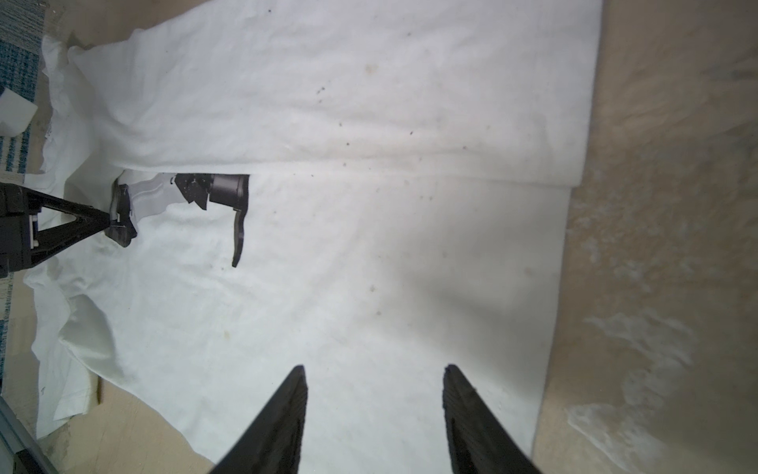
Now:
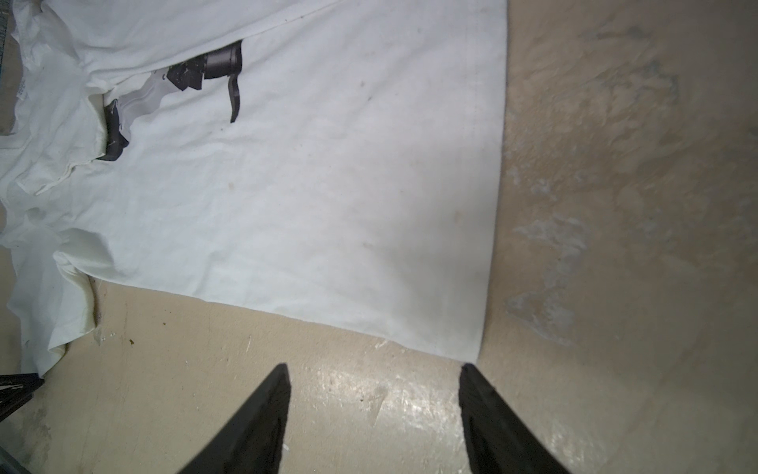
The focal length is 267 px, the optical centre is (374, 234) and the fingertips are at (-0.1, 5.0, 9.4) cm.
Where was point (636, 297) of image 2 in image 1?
out of view
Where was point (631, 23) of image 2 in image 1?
out of view
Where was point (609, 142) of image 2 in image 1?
[739, 224]
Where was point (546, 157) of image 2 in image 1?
[640, 232]
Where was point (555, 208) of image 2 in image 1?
[648, 302]
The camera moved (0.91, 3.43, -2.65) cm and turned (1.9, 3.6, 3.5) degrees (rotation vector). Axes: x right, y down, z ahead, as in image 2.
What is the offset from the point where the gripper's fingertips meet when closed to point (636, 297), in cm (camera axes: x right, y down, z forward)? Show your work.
In image 1: out of view, so can't triangulate
Estimated depth: about 12.1 cm
Right of the camera: about 11.9 cm
Down from the camera: about 2.7 cm
Offset = (right, down, depth) - fingertips = (11.9, 2.7, 12.1) - (-0.1, 5.0, 9.4) = (12.0, -2.3, 2.7) cm
If I closed now, would that point be between the fingertips? no
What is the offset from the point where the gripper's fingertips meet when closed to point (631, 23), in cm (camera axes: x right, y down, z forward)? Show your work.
In image 1: out of view, so can't triangulate
Estimated depth: about 12.8 cm
Right of the camera: about 12.4 cm
Down from the camera: about -9.5 cm
Offset = (right, down, depth) - fingertips = (12.4, -9.5, 12.8) - (-0.1, 5.0, 9.4) = (12.5, -14.5, 3.4) cm
If I closed now, would that point be between the fingertips? no
